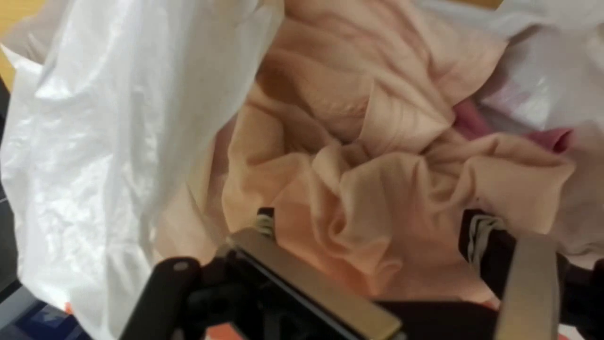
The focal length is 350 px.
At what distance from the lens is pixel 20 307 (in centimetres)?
290.3

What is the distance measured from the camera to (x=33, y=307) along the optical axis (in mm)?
2923

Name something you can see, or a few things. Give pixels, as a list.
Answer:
- darker pink shirt (470,119)
